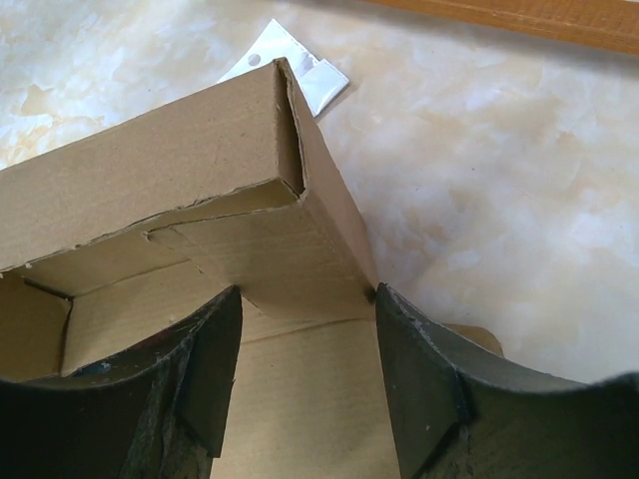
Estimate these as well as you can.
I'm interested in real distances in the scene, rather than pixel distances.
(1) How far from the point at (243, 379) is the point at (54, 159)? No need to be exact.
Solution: The Euclidean distance from the point at (54, 159) to the point at (243, 379) measures 12 centimetres.
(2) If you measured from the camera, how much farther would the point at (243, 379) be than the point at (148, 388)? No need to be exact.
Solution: The additional distance from the camera to the point at (243, 379), beyond the point at (148, 388), is 11 centimetres.
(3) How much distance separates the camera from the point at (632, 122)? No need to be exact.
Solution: The distance from the camera to the point at (632, 122) comes out to 16 centimetres.
